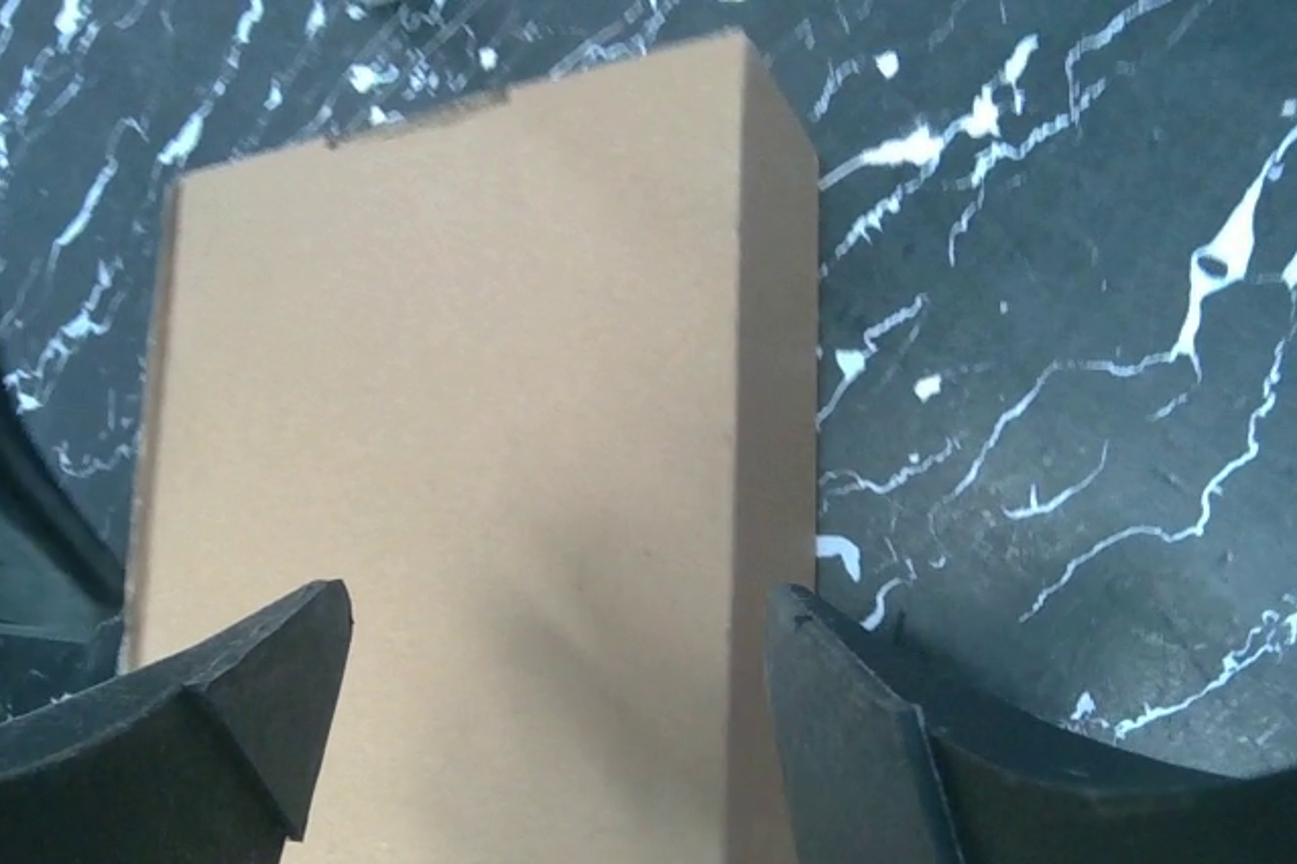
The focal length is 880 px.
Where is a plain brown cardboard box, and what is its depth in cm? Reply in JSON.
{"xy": [482, 395], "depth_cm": 21.3}
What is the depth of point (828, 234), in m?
0.24
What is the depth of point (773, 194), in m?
0.21
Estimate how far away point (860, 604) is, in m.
0.23
